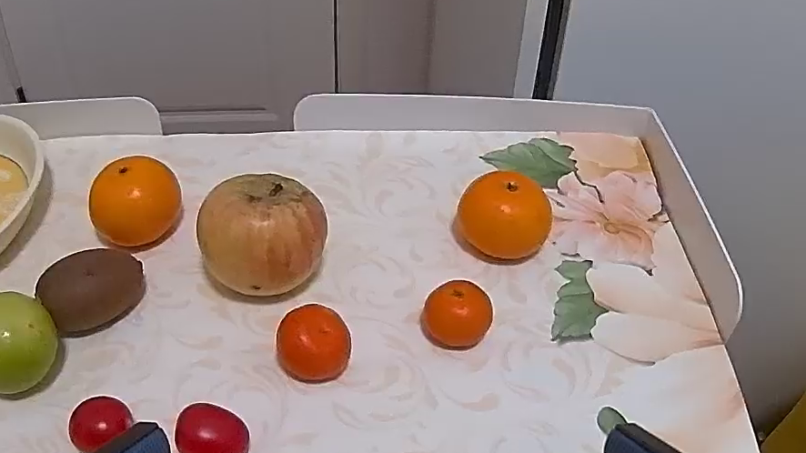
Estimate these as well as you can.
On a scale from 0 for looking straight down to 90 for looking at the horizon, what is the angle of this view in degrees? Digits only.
48
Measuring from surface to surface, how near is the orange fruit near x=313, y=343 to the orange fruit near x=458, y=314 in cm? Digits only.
4.4
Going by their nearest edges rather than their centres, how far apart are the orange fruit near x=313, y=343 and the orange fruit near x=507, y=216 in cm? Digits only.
10.5
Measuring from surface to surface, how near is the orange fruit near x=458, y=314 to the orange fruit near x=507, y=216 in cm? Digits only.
4.8
